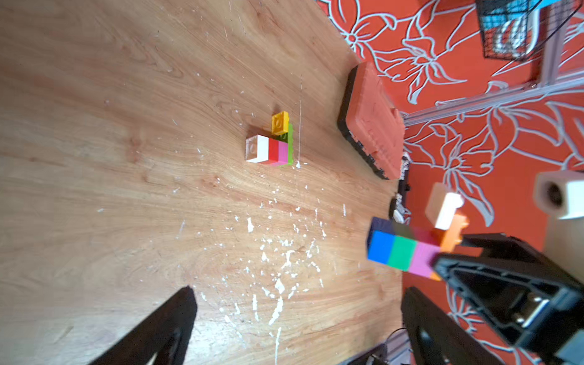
depth to point (459, 152) (inches): 29.1
farther target (point (257, 356), point (86, 132)): point (257, 356)
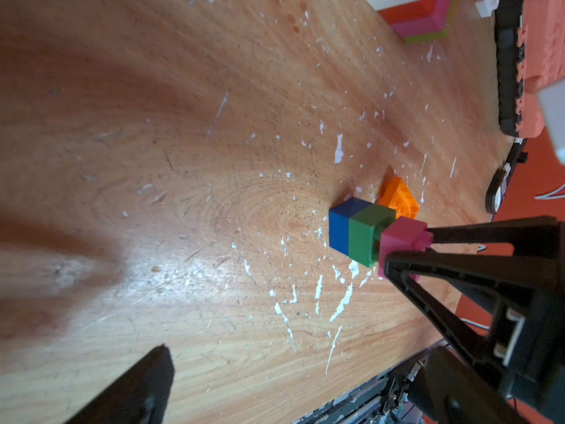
depth to point (213, 93) (inches): 4.7
farther target (point (484, 406), point (73, 319)): point (73, 319)
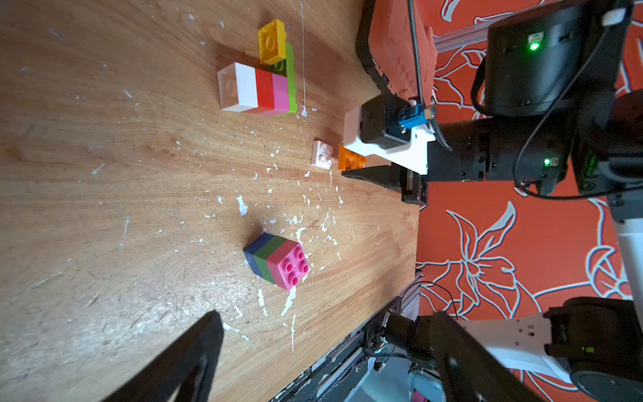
depth to point (271, 29) (inches): 8.8
farther target (point (279, 89), point (299, 113)): point (299, 113)
